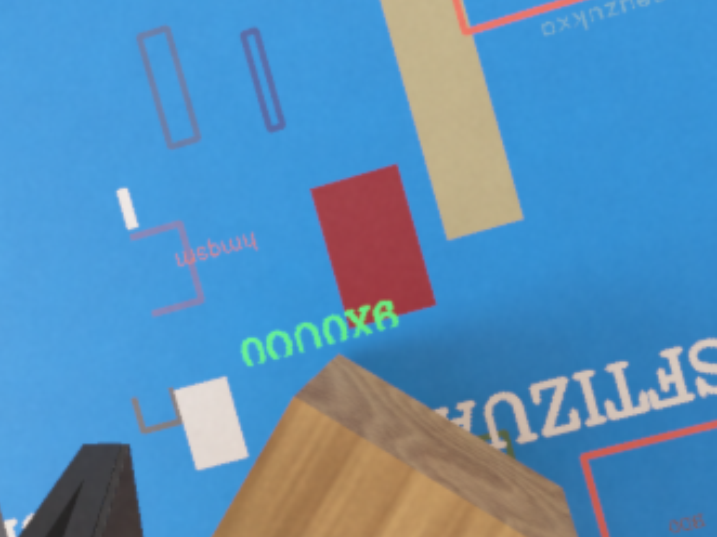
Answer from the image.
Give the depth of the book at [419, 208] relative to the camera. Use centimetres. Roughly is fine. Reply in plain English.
Approximately 13 cm.
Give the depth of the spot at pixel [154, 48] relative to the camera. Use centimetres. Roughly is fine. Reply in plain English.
Approximately 13 cm.
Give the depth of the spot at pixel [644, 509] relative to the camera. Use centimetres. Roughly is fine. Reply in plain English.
Approximately 13 cm.
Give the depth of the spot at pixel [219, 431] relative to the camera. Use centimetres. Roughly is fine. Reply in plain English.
Approximately 13 cm.
